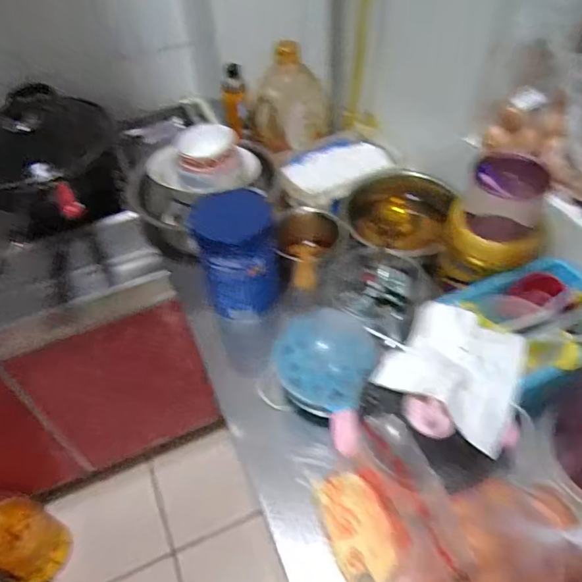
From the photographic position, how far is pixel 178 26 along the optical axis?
1.116 metres

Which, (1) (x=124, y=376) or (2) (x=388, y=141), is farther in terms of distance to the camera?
(1) (x=124, y=376)

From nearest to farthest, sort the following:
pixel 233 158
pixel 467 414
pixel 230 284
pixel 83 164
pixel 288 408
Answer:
pixel 467 414 < pixel 288 408 < pixel 230 284 < pixel 233 158 < pixel 83 164

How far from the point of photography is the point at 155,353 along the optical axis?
132.9 cm

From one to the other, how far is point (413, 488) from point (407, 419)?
7.6 centimetres

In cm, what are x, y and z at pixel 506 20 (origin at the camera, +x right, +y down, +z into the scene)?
(32.7, -41.1, 74.5)

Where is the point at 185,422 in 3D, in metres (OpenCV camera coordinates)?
(-0.305, 0.380, 1.420)

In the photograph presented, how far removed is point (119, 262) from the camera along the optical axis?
0.985 meters

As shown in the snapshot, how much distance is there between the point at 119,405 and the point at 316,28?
1.028m

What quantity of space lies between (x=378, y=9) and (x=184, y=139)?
429 mm

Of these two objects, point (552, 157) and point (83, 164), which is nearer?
point (552, 157)

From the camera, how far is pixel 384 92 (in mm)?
1005

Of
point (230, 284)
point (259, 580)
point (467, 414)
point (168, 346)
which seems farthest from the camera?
point (168, 346)

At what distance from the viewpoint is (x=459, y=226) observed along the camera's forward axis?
0.705 m

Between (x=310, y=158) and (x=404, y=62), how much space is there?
0.832ft

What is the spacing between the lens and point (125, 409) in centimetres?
133.1

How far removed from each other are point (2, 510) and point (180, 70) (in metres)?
1.140

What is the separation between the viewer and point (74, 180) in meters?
1.014

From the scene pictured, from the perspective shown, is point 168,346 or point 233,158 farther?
point 168,346

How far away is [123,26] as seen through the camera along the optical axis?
3.665 ft

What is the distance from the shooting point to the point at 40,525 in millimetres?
1247

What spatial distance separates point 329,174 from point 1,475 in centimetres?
123.0

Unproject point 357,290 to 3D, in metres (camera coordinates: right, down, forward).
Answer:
(0.114, -0.001, 0.837)
